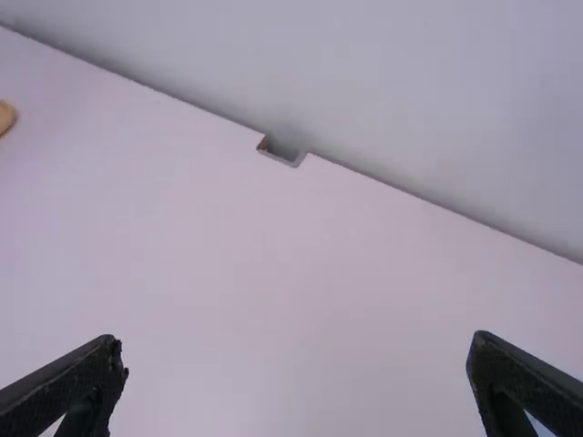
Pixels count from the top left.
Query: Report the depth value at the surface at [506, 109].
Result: 31.9 cm
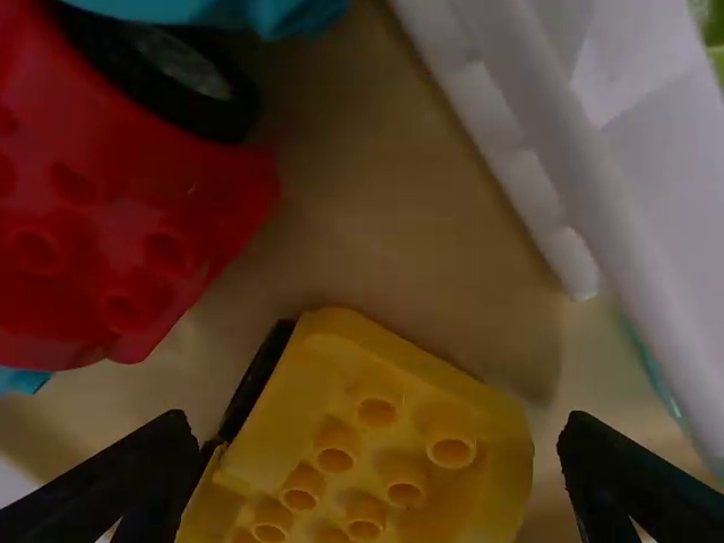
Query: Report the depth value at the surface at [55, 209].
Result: 7.4 cm
